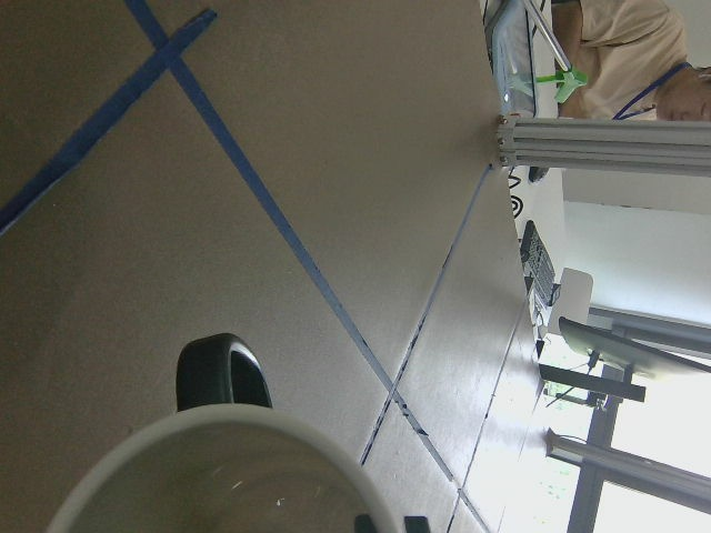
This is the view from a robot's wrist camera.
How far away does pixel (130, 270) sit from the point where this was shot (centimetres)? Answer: 26.3 centimetres
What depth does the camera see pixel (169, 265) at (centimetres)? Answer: 28.3 centimetres
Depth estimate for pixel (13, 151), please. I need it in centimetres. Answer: 20.8 centimetres
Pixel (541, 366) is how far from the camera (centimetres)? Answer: 139.1 centimetres
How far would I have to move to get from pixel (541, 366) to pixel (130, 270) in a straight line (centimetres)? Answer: 131.2 centimetres
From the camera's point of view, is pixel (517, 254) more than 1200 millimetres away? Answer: nope
